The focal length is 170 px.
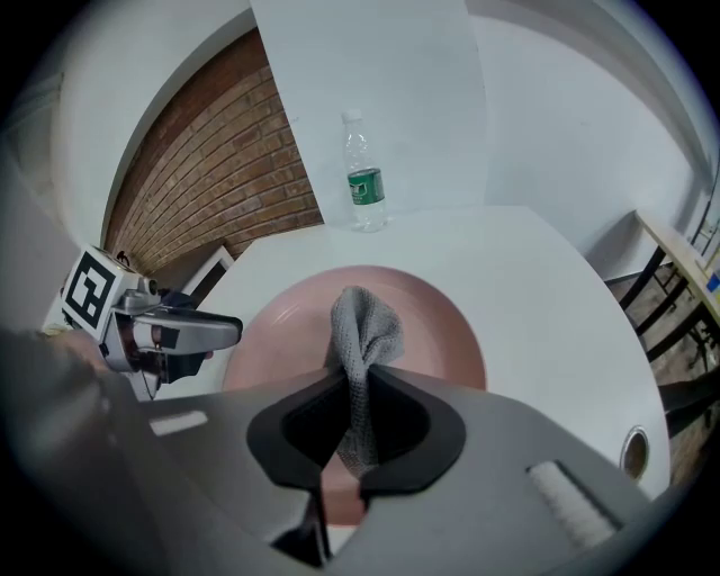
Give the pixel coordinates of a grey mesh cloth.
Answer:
[361, 325]

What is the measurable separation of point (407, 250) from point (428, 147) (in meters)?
0.231

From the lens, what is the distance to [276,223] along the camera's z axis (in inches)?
25.72

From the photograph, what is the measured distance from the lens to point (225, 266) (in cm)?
76.4

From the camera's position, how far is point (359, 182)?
0.888 feet

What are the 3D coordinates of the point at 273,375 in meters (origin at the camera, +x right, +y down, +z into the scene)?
(-0.103, 0.104, 0.175)

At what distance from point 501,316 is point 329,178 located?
415 mm

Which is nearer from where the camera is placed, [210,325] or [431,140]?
[210,325]

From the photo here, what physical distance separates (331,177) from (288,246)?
0.196 m

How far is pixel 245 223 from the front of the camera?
65.8 cm

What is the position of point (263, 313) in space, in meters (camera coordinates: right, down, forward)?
(-0.126, 0.034, 0.201)

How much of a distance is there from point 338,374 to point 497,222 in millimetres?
395

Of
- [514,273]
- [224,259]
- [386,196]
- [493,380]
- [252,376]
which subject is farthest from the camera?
[224,259]

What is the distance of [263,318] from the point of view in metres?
0.200

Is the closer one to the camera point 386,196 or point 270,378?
point 270,378

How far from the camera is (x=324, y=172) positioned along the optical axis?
0.342 m

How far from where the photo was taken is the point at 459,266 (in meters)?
0.229

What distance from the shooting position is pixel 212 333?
0.133m
